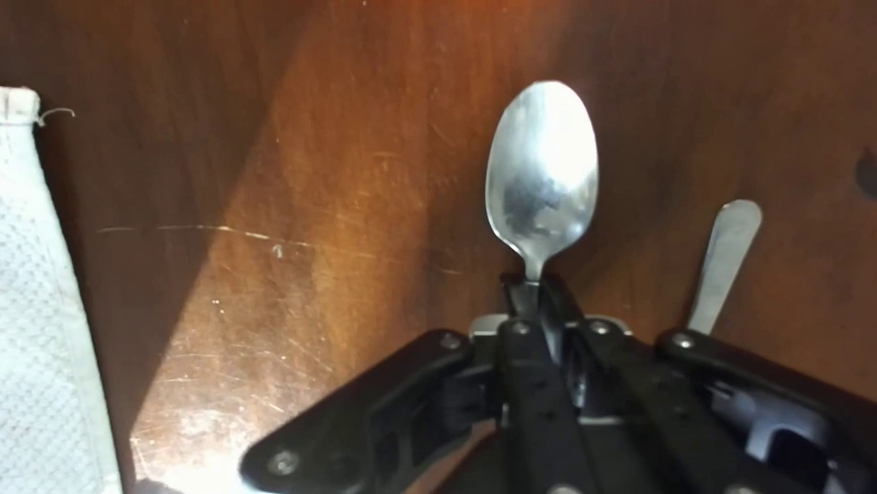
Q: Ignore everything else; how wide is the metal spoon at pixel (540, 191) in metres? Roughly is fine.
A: roughly 0.03 metres
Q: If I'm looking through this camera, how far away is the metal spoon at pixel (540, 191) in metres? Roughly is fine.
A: Maybe 0.15 metres.
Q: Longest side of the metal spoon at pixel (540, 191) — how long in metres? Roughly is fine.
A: My estimate is 0.06 metres.
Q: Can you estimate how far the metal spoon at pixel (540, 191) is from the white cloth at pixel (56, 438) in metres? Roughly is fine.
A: Close to 0.21 metres.
